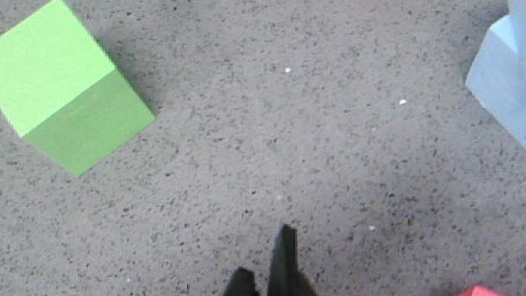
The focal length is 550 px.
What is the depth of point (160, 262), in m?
0.312
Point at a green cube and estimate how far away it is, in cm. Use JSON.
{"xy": [54, 83], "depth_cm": 28.4}
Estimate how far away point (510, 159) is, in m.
0.306
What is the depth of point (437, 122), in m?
0.317
